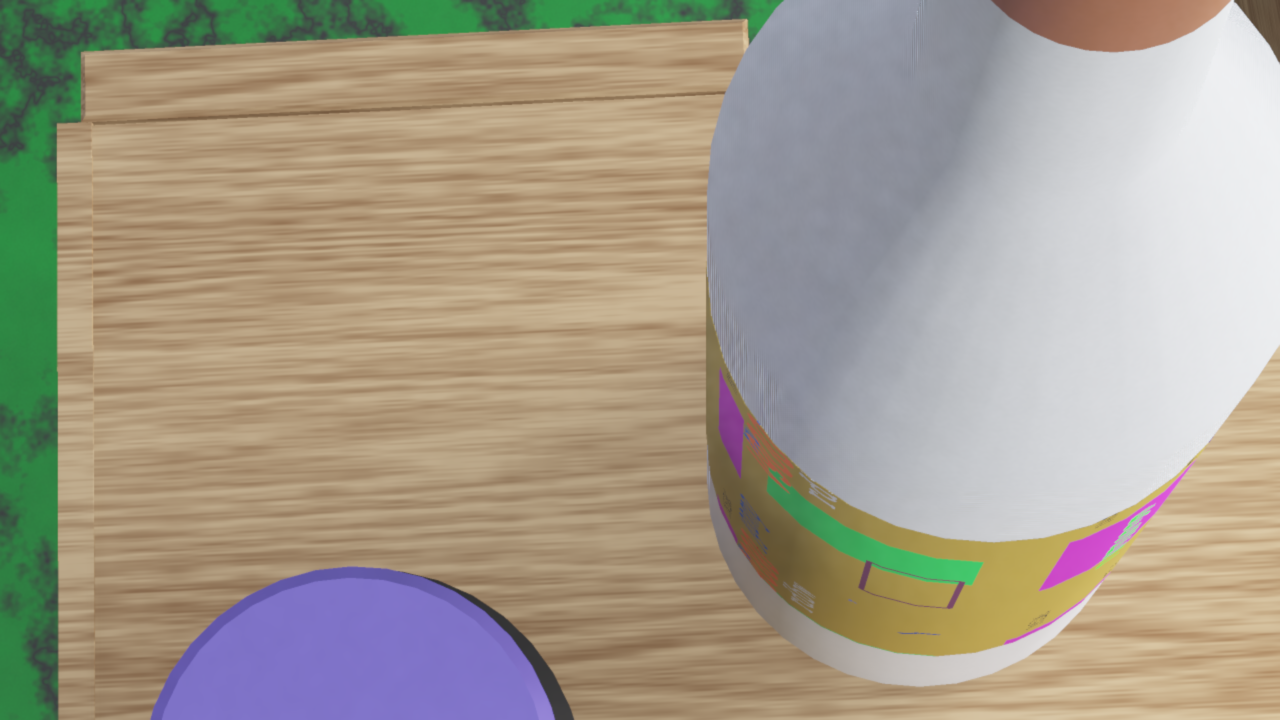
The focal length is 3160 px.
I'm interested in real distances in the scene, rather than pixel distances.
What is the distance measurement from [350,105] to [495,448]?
72 millimetres

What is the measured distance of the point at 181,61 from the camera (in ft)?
1.959

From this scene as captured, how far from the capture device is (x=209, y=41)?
1155 millimetres

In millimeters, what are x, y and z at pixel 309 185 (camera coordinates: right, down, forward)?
(-62, -33, 591)

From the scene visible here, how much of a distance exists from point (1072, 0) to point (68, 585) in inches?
13.02

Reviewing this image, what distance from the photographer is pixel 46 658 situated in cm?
110.4

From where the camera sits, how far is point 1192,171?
1.144 feet

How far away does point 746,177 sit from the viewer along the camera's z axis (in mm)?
384

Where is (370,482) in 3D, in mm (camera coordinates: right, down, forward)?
(-49, 22, 578)

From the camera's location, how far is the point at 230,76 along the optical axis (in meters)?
0.596

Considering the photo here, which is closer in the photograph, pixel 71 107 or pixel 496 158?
pixel 496 158

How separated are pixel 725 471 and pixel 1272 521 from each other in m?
0.128

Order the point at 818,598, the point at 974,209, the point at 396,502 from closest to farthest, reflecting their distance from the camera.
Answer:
the point at 974,209, the point at 818,598, the point at 396,502

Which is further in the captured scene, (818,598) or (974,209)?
(818,598)

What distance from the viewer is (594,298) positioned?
585mm

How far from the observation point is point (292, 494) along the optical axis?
1.895ft

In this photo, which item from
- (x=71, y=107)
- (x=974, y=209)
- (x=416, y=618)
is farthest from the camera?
(x=71, y=107)

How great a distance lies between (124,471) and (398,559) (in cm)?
5.3

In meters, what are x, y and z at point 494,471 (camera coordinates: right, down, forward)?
(-0.027, 0.020, 0.578)

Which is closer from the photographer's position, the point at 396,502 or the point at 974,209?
the point at 974,209

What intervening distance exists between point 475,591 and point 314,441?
4.1 cm

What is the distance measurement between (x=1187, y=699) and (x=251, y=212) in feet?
0.634

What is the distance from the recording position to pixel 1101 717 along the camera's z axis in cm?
56.5
